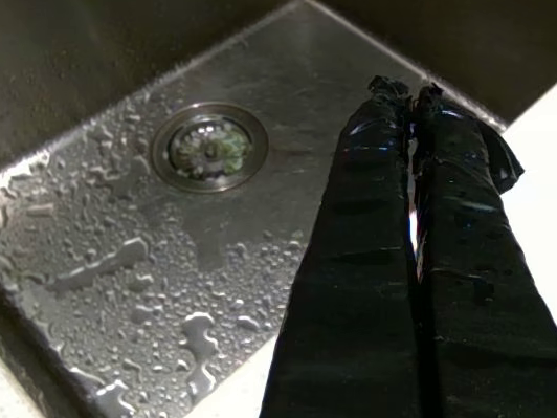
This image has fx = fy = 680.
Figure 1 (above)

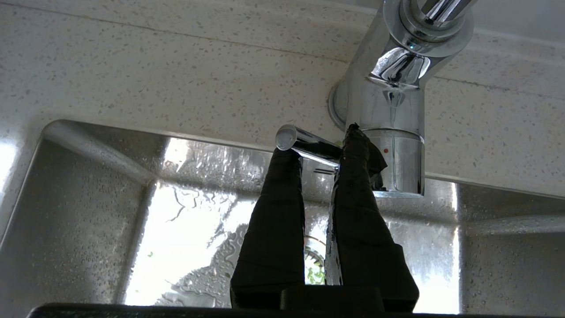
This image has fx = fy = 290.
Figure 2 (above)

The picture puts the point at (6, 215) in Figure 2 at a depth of 20.2 cm.
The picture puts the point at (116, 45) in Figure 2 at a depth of 23.4 cm.
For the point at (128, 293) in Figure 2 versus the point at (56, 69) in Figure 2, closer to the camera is the point at (56, 69) in Figure 2.
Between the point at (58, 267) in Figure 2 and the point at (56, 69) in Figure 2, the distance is 16.7 cm.
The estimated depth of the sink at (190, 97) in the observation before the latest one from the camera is 72.1 cm.
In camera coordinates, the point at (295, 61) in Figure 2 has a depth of 23.6 cm.
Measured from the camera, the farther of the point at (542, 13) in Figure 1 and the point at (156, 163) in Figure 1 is the point at (156, 163) in Figure 1.
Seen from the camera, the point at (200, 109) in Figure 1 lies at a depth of 71.1 cm.
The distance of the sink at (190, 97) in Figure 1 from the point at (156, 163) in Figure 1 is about 9.1 cm.
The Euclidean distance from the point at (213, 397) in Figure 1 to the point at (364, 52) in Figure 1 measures 51.9 cm.
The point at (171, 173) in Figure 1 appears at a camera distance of 66.6 cm.
